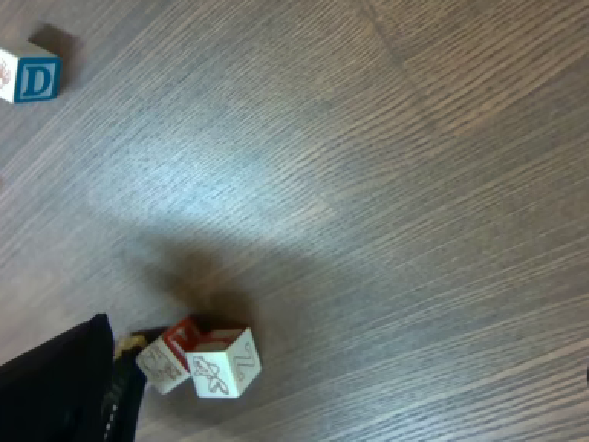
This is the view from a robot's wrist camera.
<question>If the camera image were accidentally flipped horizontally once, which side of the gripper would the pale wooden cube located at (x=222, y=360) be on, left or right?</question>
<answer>Right.</answer>
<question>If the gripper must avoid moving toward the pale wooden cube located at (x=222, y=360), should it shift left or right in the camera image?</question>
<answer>Right.</answer>
